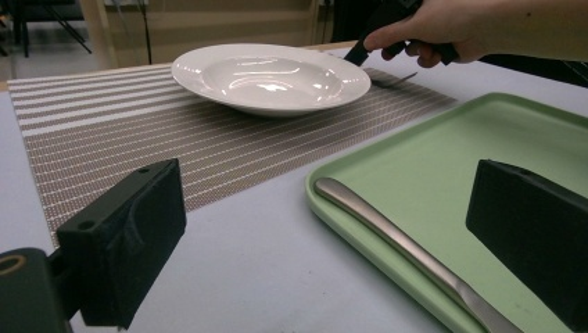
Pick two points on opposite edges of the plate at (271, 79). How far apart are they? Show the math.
Actual size ≈ 19.9 cm
Edges: (176, 80), (369, 80)
Size in the image = 369 - 176 = 193 px
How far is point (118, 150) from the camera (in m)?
0.239
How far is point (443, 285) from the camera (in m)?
0.155
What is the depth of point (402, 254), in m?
0.172
